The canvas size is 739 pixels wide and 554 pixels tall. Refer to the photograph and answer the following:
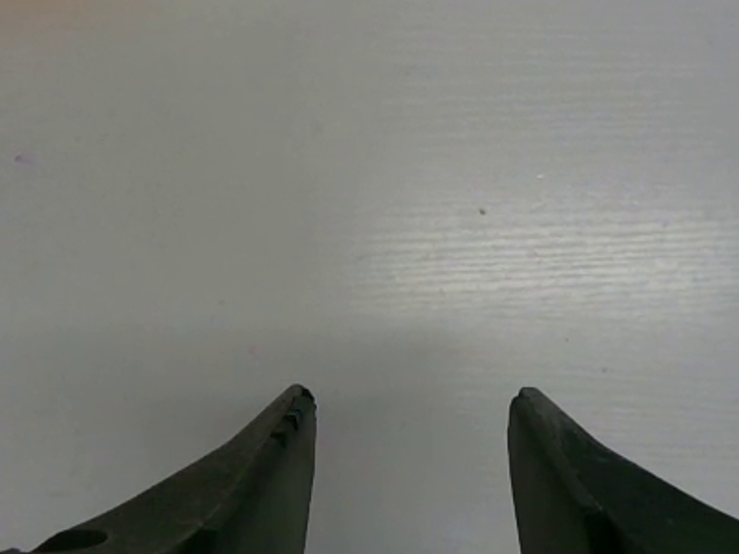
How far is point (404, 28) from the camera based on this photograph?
1.027 ft

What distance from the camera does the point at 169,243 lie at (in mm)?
313

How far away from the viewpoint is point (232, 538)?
0.266 feet

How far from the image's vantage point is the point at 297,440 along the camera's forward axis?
12.6 cm

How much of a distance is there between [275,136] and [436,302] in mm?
98

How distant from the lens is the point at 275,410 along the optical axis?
0.12 m

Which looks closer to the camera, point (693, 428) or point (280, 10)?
point (693, 428)

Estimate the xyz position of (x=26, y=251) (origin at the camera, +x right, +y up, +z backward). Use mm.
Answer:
(-144, 11, -316)

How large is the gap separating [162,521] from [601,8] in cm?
29.5

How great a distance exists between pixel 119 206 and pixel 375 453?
149 mm

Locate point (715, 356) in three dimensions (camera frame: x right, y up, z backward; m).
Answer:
(0.146, -0.034, -0.296)

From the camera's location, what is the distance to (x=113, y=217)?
1.033 ft

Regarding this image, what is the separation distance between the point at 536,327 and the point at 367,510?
103mm

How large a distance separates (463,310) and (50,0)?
221 millimetres

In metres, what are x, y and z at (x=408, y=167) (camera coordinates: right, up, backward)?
(0.017, 0.046, -0.309)

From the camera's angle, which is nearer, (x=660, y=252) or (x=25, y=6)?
(x=660, y=252)

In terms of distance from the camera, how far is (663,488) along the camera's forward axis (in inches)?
3.53

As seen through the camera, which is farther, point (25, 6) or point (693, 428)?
point (25, 6)

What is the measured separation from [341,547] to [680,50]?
25.5 cm

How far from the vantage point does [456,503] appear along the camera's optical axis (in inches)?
11.73

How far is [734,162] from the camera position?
300 mm
